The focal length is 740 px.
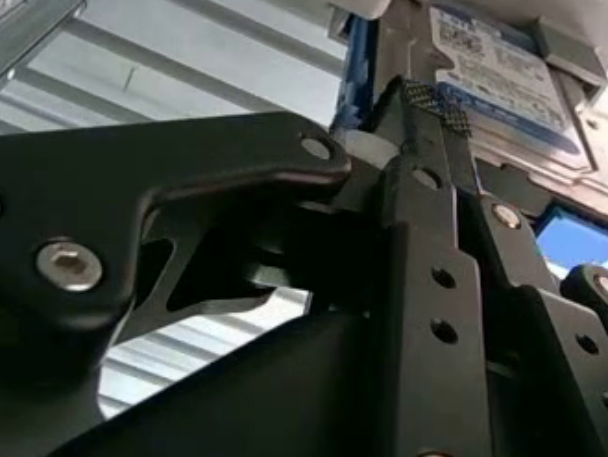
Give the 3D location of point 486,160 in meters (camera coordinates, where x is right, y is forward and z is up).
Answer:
(0.058, 0.228, 0.022)

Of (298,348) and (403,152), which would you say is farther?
(403,152)

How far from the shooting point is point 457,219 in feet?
0.409

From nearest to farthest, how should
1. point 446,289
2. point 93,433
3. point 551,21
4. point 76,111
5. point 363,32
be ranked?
1. point 93,433
2. point 446,289
3. point 363,32
4. point 551,21
5. point 76,111

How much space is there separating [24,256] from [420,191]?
6.4 centimetres

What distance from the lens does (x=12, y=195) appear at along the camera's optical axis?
79mm

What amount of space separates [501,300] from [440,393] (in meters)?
0.035

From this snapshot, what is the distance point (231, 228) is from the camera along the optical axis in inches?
4.14

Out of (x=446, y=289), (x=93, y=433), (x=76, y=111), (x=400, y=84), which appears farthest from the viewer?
(x=76, y=111)

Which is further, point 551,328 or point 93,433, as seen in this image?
point 551,328

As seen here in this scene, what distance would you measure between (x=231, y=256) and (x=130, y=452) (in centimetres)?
4.7

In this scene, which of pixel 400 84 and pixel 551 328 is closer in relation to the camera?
pixel 551 328

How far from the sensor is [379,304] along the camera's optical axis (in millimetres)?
89

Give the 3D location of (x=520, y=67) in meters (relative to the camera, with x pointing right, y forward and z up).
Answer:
(0.093, 0.303, 0.069)

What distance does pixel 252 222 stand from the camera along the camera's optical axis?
0.107m

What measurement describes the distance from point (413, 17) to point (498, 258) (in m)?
0.208

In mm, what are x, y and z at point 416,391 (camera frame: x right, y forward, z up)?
(11, 73, -16)

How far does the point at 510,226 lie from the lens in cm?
12.3

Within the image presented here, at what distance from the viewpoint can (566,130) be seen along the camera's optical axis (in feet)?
0.884

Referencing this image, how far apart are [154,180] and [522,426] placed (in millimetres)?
52

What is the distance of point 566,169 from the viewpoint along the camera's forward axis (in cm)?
24.4

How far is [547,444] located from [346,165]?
51mm

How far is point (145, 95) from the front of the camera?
406 millimetres
